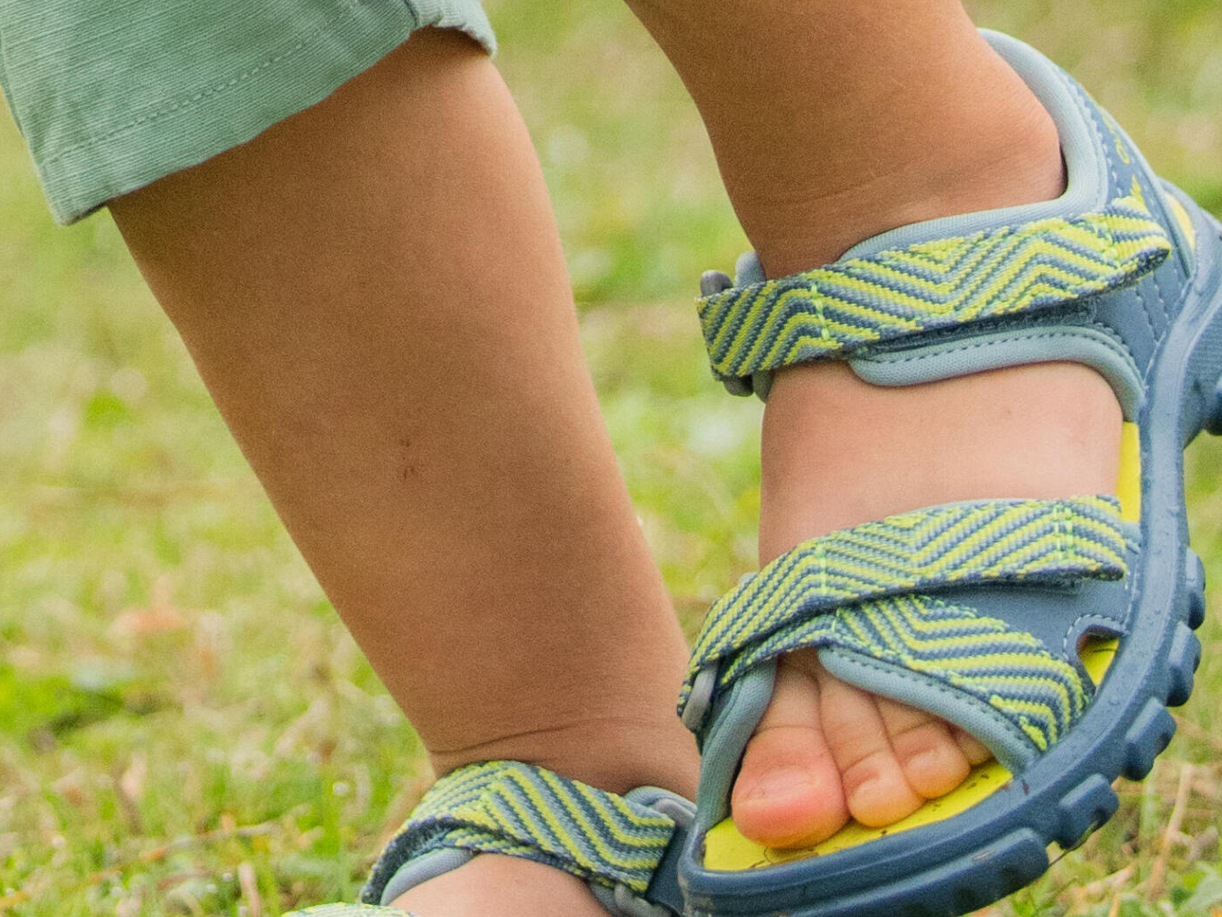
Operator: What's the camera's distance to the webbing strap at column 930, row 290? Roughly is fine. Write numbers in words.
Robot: fifty-four centimetres
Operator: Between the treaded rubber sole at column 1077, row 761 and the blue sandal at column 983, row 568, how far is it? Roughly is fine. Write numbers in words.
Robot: three centimetres
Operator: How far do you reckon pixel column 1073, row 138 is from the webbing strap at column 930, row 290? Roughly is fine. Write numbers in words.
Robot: five centimetres
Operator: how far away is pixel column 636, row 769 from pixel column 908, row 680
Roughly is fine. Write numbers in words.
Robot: nine centimetres
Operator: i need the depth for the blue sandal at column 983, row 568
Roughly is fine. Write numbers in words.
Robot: fifty-three centimetres
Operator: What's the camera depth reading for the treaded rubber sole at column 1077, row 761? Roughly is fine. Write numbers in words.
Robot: fifty-two centimetres
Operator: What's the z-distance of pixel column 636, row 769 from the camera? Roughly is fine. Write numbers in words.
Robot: sixty centimetres
